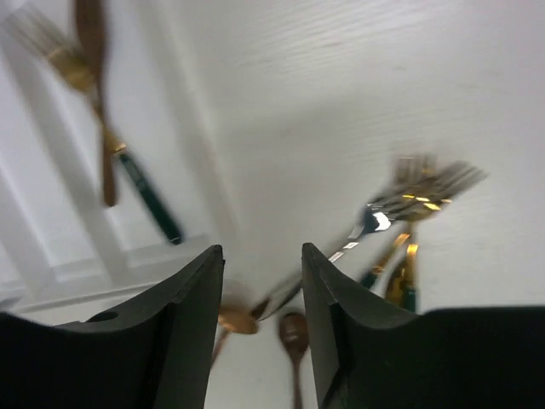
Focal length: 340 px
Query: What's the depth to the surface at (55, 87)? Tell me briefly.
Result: Estimated at 9.7 inches.
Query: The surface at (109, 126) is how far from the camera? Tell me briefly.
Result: I'd say 9.9 inches.
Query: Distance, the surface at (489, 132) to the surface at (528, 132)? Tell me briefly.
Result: Roughly 1.0 inches in a straight line.
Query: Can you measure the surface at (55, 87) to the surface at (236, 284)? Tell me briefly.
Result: Straight line: 8.2 inches.
